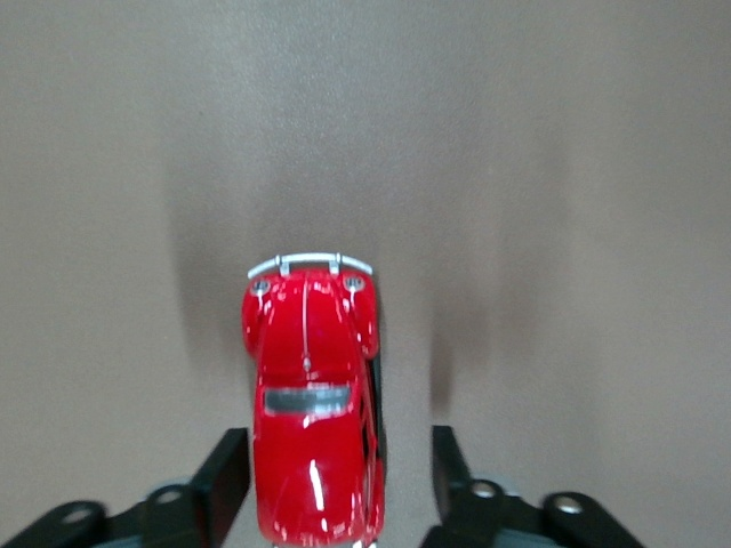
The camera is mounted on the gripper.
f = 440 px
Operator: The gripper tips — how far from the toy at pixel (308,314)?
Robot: Approximately 2.3 in.
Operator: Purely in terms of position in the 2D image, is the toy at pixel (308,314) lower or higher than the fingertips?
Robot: Higher.
